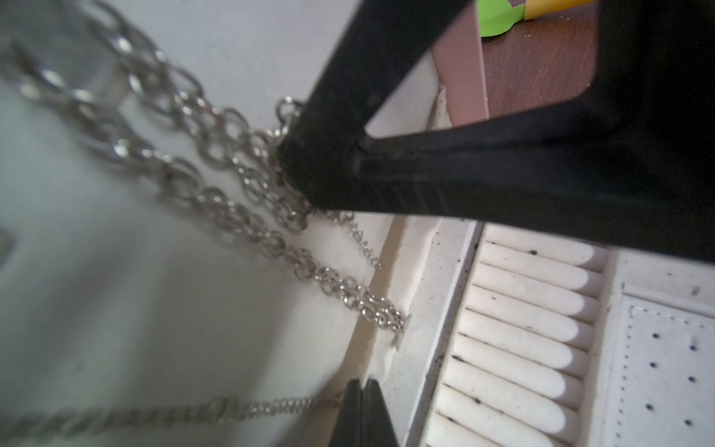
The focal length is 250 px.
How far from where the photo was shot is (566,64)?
0.826 feet

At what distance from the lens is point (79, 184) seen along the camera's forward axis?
41mm

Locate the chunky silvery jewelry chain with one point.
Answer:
(216,147)

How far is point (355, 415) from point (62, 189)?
3.11 inches

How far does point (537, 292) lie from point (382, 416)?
0.108 meters

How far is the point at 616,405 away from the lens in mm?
103

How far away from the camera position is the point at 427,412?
0.125 meters

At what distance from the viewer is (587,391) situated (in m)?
0.109

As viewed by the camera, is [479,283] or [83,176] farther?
[479,283]

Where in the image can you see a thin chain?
(232, 408)

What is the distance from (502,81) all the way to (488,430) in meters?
0.296

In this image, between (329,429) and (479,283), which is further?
(479,283)

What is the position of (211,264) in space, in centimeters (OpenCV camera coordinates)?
(-3.6, 0.6, 6.1)

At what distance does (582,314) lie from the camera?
121 mm

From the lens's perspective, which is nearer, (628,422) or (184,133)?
(184,133)

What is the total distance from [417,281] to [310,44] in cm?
10.6

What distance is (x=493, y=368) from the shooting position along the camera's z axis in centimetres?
12.6

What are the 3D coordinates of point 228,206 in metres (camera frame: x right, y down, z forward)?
(-0.031, -0.007, 0.061)

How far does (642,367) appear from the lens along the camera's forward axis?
4.10 inches
